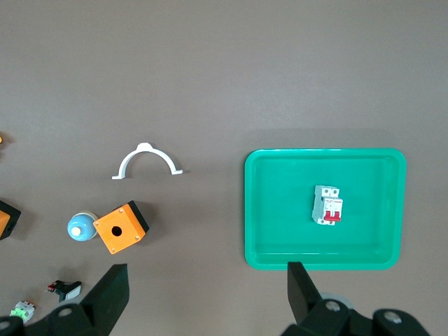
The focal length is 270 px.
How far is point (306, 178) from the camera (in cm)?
58.9
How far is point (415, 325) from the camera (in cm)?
9.2
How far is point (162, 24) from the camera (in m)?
0.554
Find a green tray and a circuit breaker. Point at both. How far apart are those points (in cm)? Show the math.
Green tray: pixel (280, 210), depth ≈ 60.0 cm
Circuit breaker: pixel (328, 205), depth ≈ 52.9 cm
Difference across the image ≈ 8.3 cm
Depth difference = 60.0 - 52.9 = 7.1 cm
Distance = √(difference across the image² + depth difference²) = √(8.3² + 7.1²) = 10.9 cm
